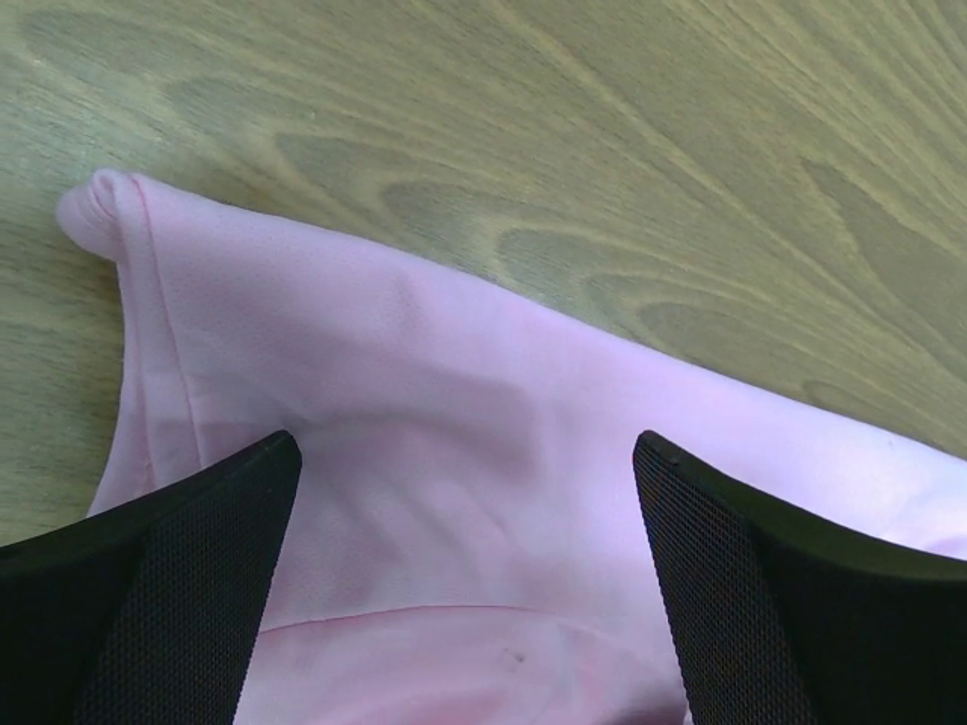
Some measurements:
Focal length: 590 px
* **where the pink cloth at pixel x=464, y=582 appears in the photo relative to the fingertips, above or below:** below
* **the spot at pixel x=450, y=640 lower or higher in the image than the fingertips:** lower
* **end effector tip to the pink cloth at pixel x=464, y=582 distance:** 0.054 metres
